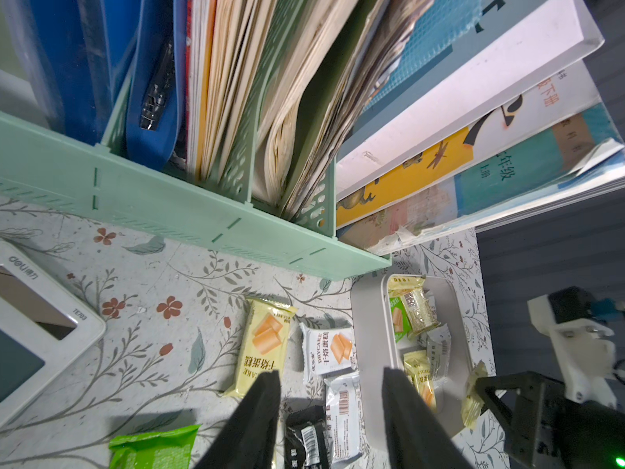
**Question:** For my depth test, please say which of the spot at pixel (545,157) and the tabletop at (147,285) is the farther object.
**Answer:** Looks like the tabletop at (147,285).

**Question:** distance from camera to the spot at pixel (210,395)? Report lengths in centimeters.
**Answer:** The camera is 21.8cm from the spot at pixel (210,395).

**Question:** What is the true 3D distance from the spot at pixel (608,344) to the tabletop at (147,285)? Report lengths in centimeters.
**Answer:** I get 39.2cm.

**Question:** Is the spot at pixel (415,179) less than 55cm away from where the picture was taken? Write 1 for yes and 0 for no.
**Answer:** 1

